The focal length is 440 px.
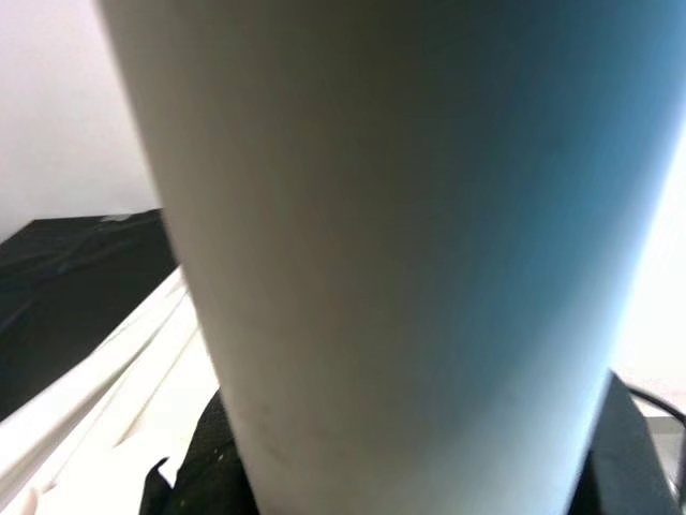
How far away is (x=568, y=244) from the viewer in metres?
0.047

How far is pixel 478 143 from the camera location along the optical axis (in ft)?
0.135

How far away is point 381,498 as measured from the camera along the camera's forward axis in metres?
0.061

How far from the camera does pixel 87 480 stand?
0.300m

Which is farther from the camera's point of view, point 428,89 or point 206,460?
point 206,460

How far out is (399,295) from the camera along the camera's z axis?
4.7cm

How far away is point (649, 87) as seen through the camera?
4.2cm

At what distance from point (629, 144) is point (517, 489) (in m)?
0.048

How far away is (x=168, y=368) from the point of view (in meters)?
0.374

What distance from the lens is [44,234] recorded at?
0.822 metres

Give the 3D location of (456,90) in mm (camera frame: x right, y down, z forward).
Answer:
(10, -15, 39)

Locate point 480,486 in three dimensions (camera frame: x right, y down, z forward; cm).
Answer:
(1.9, 3.2, 6.0)

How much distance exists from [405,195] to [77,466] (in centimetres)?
36.4

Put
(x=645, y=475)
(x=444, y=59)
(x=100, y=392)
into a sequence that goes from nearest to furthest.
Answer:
1. (x=444, y=59)
2. (x=645, y=475)
3. (x=100, y=392)

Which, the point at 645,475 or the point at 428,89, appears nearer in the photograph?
the point at 428,89

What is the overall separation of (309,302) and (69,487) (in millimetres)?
344

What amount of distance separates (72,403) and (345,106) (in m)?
0.374

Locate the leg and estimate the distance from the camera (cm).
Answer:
(375, 269), 4.6 cm
